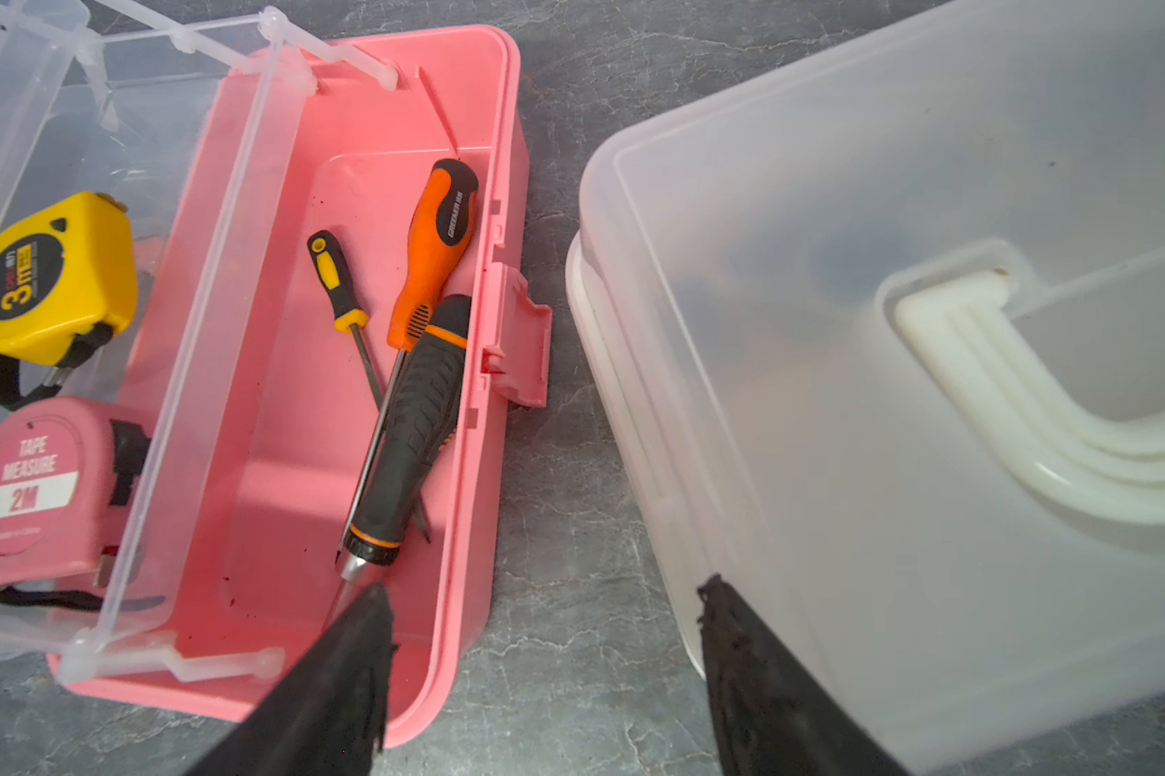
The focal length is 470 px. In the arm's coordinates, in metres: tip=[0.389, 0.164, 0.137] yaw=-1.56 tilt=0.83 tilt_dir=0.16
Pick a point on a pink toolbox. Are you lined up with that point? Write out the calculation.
Pink toolbox: at (278, 450)
Spot straight below the gripper: (587, 572)
Gap right in the picture ≈ -0.163 m
Gap up in the picture ≈ 0.053 m
Picture right, in the arm's axes = (cos(yaw), sin(yaw)) = (cos(-1.56), sin(-1.56)) = (0.011, -1.000)
Picture up, in the arm's axes = (-sin(yaw), cos(yaw)) = (1.000, 0.011)
Move = gap right × picture right + gap up × picture up = -0.163 × (0.011, -1.000) + 0.053 × (1.000, 0.011) = (0.051, 0.164) m
New position = tip + move = (0.389, 0.164) + (0.051, 0.164) = (0.440, 0.328) m
Length of the move = √(0.051² + 0.164²) = 0.172 m
Lined up (within 0.02 m)? 0.172 ≥ 0.02, so no
